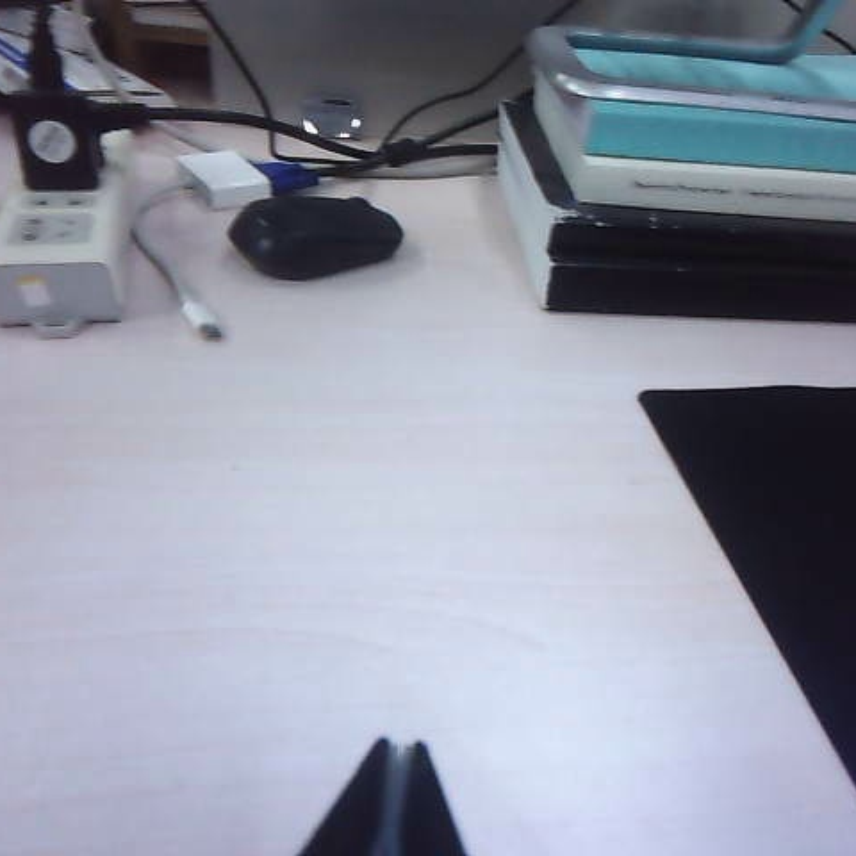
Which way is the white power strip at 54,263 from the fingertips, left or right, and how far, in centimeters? left: 18
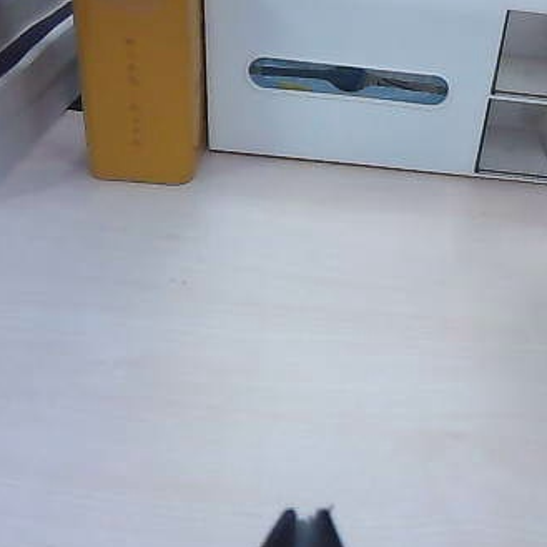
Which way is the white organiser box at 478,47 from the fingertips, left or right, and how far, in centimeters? right: 6
